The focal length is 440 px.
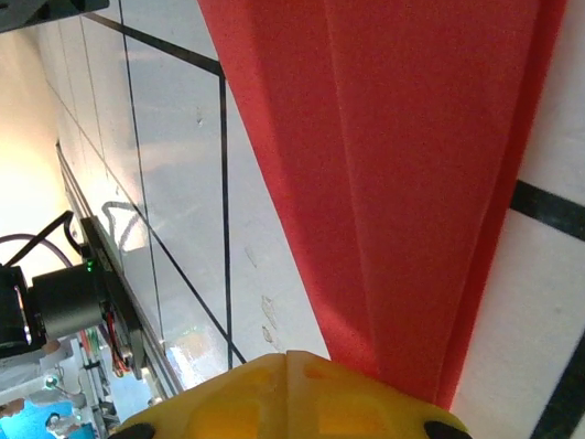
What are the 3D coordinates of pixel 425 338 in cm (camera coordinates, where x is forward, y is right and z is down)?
(7.3, 2.2, 1.9)

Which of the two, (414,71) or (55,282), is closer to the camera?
(414,71)

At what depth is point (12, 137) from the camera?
592 millimetres

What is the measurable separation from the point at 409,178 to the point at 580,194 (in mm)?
22

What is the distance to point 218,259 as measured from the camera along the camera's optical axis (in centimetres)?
15.4

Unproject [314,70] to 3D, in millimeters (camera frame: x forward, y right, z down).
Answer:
(78, 4, -27)

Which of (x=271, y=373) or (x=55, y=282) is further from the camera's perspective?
(x=55, y=282)

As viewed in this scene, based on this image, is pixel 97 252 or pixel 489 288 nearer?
pixel 489 288

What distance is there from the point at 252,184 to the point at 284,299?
1.26 inches

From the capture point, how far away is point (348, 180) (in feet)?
0.255

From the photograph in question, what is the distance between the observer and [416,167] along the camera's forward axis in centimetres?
6.4

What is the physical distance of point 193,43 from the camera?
0.127m

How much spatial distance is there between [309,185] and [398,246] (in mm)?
25

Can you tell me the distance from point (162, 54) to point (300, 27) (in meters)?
0.090

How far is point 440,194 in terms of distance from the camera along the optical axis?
0.062 m

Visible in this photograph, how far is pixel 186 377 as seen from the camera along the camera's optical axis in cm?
24.7

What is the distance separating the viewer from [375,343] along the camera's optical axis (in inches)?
3.25

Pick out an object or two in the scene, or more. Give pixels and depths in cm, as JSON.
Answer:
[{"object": "creased paper", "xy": [408, 146], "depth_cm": 6.3}]
